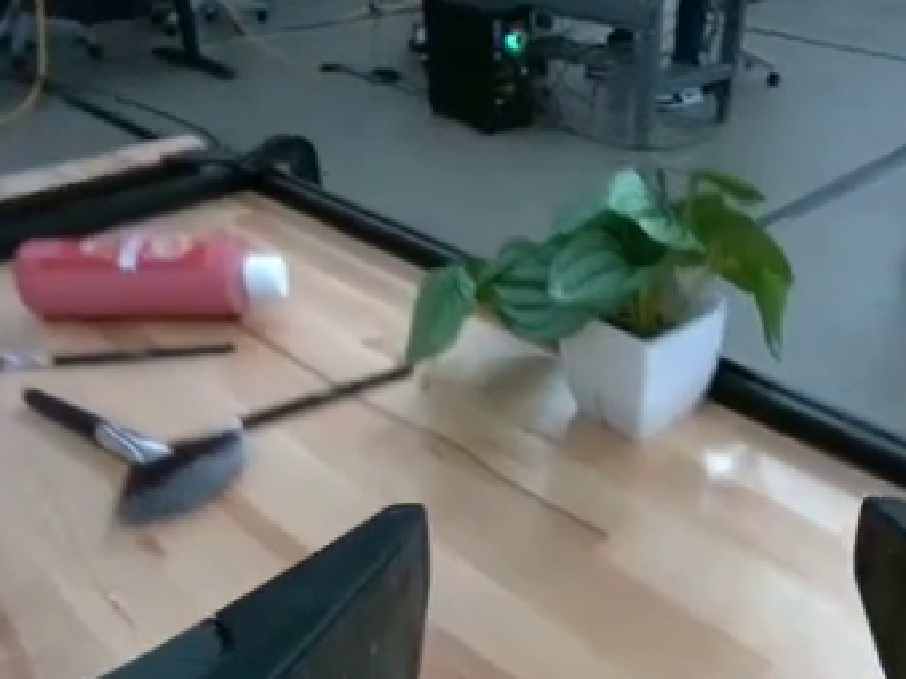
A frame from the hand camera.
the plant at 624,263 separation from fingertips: 30 centimetres
